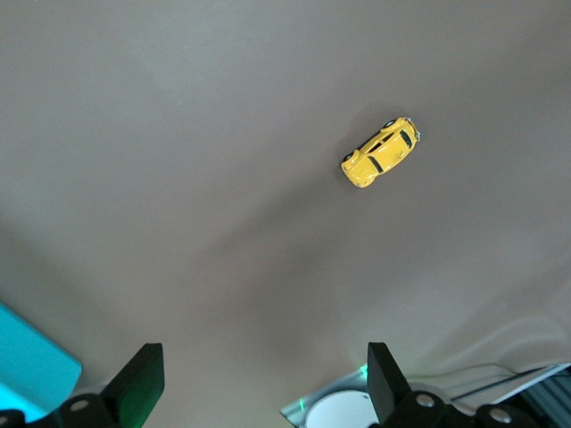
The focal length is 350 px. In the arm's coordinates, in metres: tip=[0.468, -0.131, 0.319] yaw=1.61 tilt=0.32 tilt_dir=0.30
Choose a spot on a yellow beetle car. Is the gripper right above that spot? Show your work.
Yellow beetle car: pixel (389, 146)
Spot straight below the gripper: (258, 169)
Offset right in the picture ~ 0.167 m
Offset up in the picture ~ 0.030 m
Picture right, in the arm's axes = (cos(yaw), sin(yaw)) = (cos(1.61), sin(1.61)) = (-0.039, 0.999)
Picture up, in the arm's axes = (-sin(yaw), cos(yaw)) = (-0.999, -0.039)
Move = offset right * picture right + offset up * picture up = 0.167 * (-0.039, 0.999) + 0.030 * (-0.999, -0.039) = (-0.036, 0.166) m
Goal = tip + move = (0.468, -0.131) + (-0.036, 0.166) = (0.432, 0.035) m
Distance to move = sqrt((-0.036)**2 + 0.166**2) = 0.170 m
Lined up (within 0.02 m)? 0.170 >= 0.02, so no
